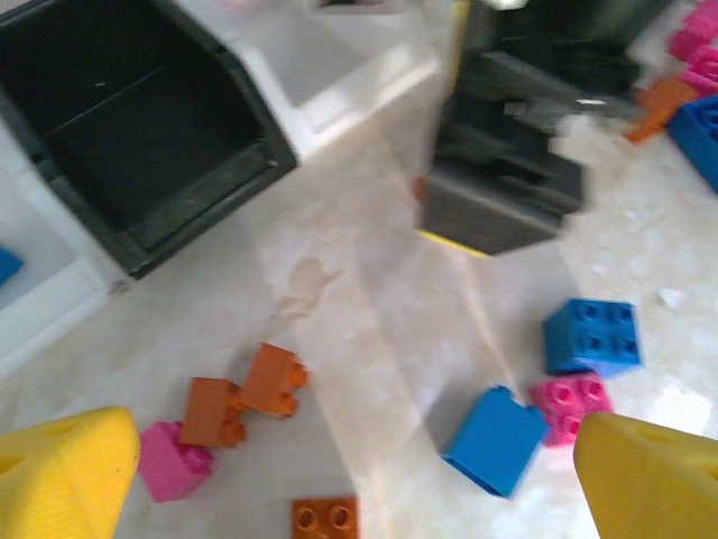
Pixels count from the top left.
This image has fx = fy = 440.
Let me know the depth of point (438, 222).
A. 17.9 cm
B. 32.9 cm
C. 60.5 cm
D. 111.1 cm
A
What is the depth value of point (588, 400)?
A. 14.6 cm
B. 21.6 cm
B
Roughly how far is point (153, 419) from point (661, 55) in the actual scene?
A. 43.6 cm
B. 168.0 cm
C. 329.7 cm
D. 85.6 cm
A
Where along the depth axis is point (528, 334), counting from the camera?
A. 46.3 cm
B. 25.2 cm
B
Does point (153, 419) appear closer to the camera than point (661, 55) in this picture?
A. No
B. Yes
B
Estimate the camera's range to point (357, 475).
A. 22.7 cm
B. 10.8 cm
C. 101.3 cm
D. 47.9 cm
A
How far away from the viewer does point (357, 292) sit?
A. 53.5 cm
B. 26.8 cm
C. 213.0 cm
D. 106.8 cm
B
